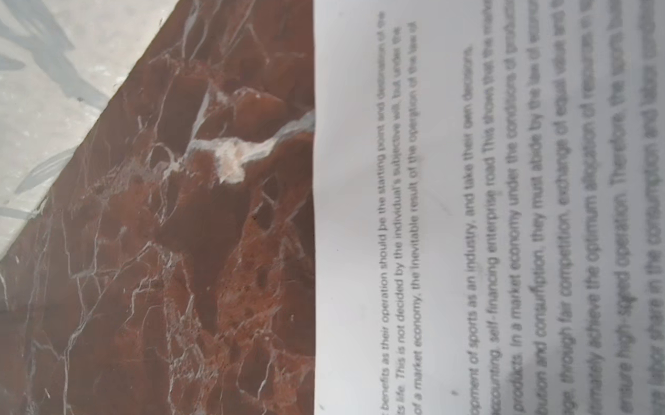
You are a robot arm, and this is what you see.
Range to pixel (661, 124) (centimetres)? 9.3
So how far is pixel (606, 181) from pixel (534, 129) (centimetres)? 2.1
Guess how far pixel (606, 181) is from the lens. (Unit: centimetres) 9.6
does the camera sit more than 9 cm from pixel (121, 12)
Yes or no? yes
